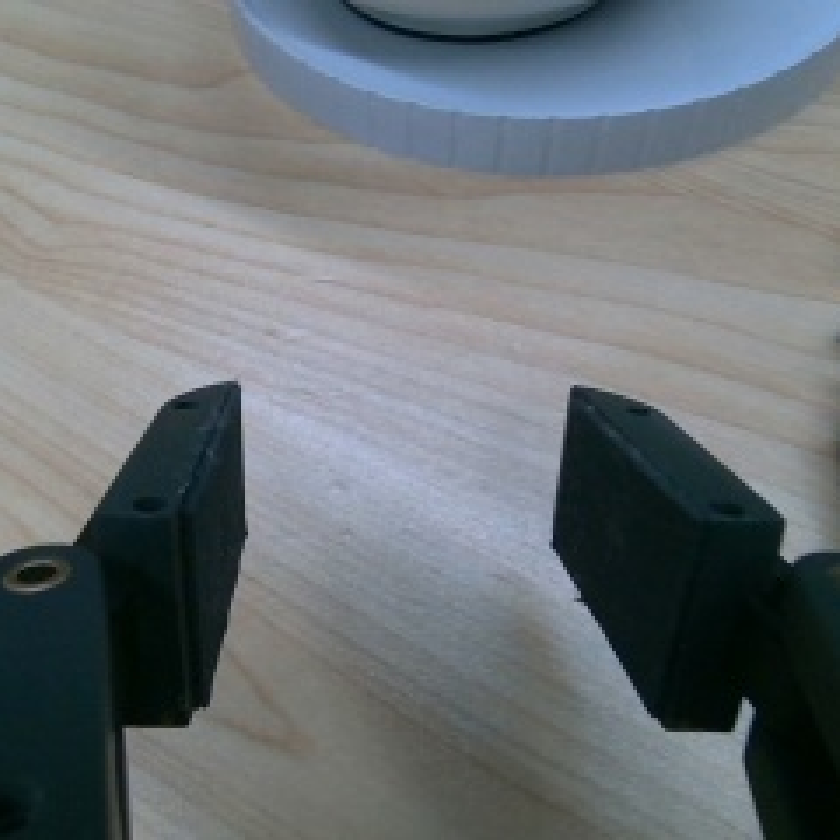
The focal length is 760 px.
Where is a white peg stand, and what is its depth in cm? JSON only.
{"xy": [628, 89], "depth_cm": 16.0}
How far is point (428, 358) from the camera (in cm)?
14.6
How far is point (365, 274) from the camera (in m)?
0.158
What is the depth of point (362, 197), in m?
0.170
